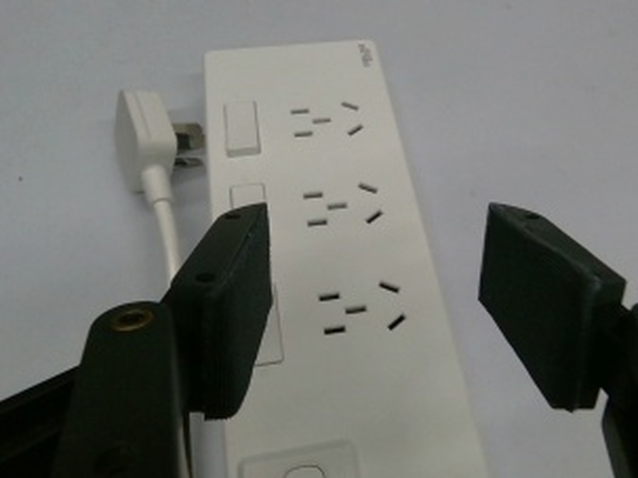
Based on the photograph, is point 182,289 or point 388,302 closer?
point 182,289

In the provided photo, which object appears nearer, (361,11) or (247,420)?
(247,420)

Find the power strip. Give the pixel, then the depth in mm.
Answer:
[354, 257], 177 mm

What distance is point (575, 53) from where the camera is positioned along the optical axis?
0.254 meters

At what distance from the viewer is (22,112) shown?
0.764ft

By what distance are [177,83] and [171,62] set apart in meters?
0.015

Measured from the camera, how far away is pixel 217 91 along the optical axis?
8.25 inches

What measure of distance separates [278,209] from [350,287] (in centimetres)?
4.3

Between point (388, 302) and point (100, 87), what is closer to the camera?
point (388, 302)

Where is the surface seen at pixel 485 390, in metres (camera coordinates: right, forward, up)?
(0.067, 0.180, -0.061)

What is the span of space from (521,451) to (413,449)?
53mm

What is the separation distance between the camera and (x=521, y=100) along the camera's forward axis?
0.240 metres

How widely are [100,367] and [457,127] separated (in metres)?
0.210

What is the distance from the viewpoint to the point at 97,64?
246mm

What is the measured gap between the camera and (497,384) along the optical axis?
18.1 cm

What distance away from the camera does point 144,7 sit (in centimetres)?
26.4

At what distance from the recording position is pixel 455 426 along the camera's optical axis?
5.98 inches

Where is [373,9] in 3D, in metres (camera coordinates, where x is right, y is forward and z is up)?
(0.033, 0.266, 0.135)
